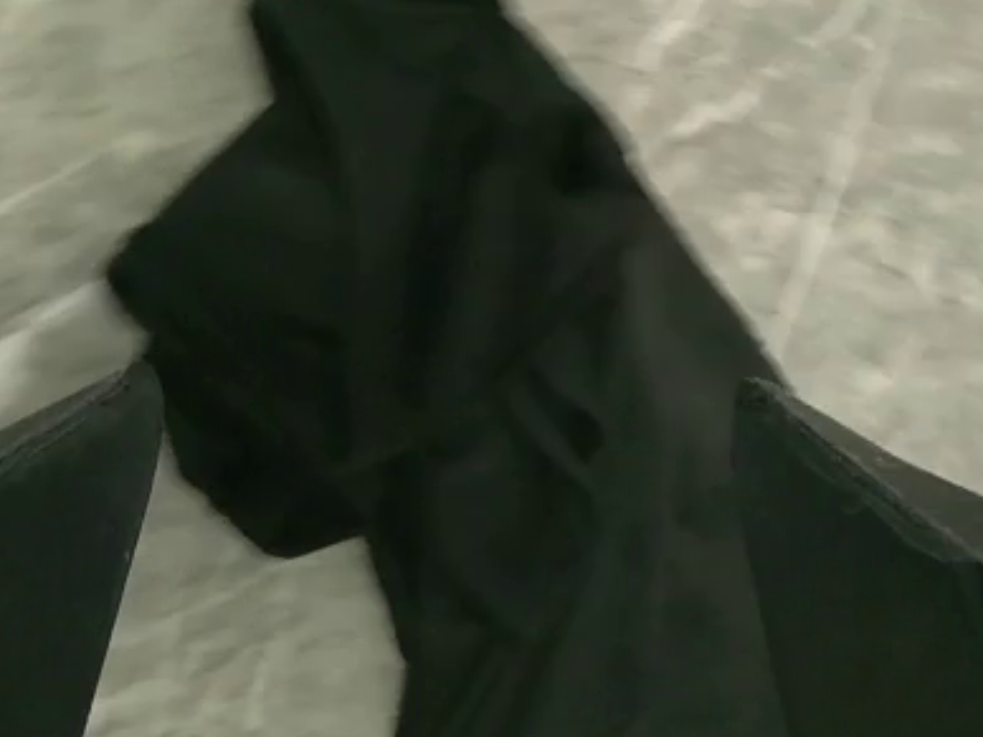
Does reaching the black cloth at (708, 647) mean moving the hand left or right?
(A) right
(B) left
(A) right
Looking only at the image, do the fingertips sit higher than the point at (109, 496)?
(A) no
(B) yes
(B) yes
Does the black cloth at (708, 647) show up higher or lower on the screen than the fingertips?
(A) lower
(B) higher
(A) lower
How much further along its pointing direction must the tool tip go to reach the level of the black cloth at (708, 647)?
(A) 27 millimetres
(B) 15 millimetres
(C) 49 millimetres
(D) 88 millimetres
(C) 49 millimetres
